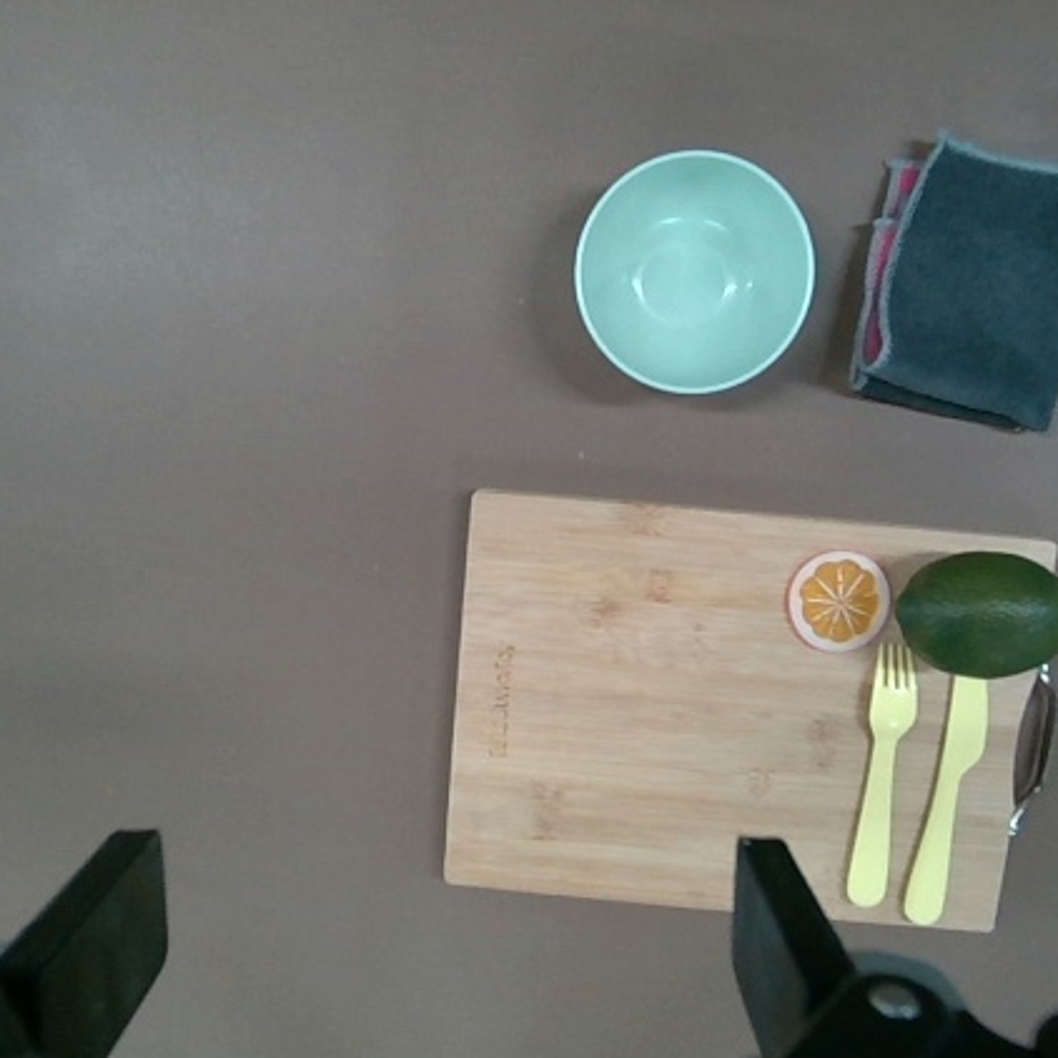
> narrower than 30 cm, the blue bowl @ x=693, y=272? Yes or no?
Yes
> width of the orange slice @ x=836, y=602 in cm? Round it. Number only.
6
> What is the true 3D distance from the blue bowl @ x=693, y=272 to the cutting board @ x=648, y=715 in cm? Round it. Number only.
25
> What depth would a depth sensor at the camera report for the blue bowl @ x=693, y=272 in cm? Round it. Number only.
53
